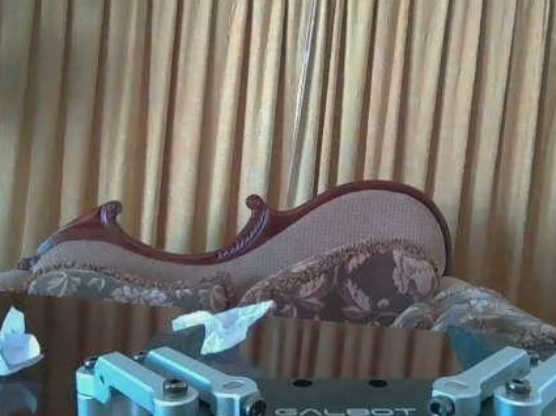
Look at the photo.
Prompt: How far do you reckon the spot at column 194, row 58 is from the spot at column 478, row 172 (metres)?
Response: 1.536 metres

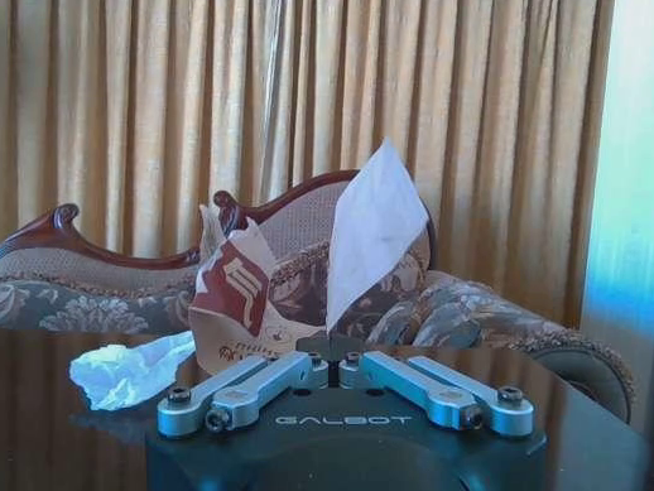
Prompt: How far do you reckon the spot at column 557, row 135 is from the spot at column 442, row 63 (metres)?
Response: 0.686 metres

